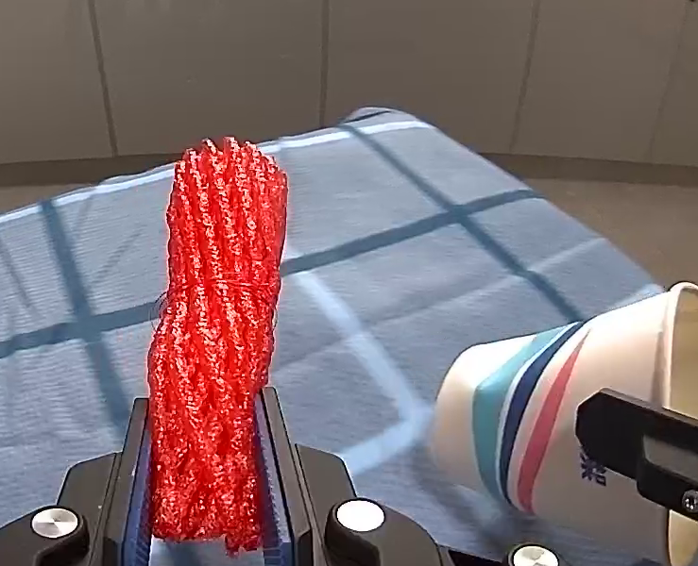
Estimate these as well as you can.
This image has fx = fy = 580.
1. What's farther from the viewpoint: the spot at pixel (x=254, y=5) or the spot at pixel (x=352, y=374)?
the spot at pixel (x=254, y=5)
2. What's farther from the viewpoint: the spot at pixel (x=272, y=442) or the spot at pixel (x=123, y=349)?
the spot at pixel (x=123, y=349)
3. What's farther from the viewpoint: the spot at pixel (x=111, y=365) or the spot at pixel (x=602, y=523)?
the spot at pixel (x=111, y=365)
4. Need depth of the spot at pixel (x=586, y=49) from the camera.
108.9 centimetres
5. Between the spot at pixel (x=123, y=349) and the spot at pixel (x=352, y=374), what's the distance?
9.8 centimetres
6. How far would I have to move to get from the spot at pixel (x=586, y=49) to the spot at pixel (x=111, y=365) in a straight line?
117.6 centimetres
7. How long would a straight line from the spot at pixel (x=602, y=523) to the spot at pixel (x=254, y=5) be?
100.4 centimetres
